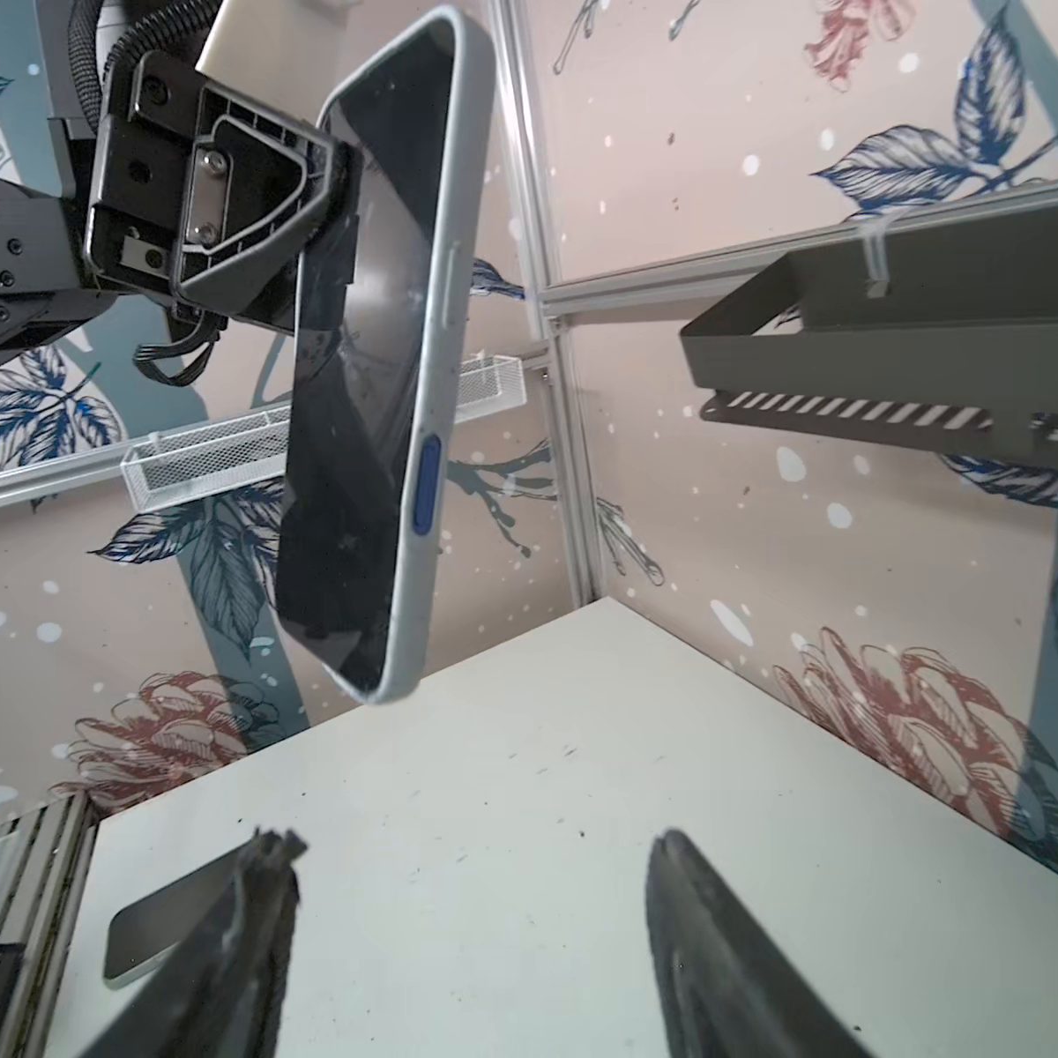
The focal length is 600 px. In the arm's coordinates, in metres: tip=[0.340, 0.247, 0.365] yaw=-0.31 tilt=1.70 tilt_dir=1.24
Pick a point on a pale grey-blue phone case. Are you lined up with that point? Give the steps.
Pale grey-blue phone case: at (443, 320)
Spot straight below the gripper: below the picture
Gap right in the picture: about 0.006 m
Gap up in the picture: about 0.064 m
Picture right, in the arm's axes = (cos(yaw), sin(yaw)) = (cos(-0.31), sin(-0.31)) = (0.952, -0.305)
Picture up, in the arm's axes = (-sin(yaw), cos(yaw)) = (0.305, 0.952)
Move = gap right * picture right + gap up * picture up = 0.006 * (0.952, -0.305) + 0.064 * (0.305, 0.952) = (0.025, 0.059) m
Goal = tip + move = (0.340, 0.247) + (0.025, 0.059) = (0.365, 0.306) m
Length of the move = sqrt(0.025^2 + 0.059^2) = 0.064 m
Lined up (within 0.02 m)? 0.064 >= 0.02, so no
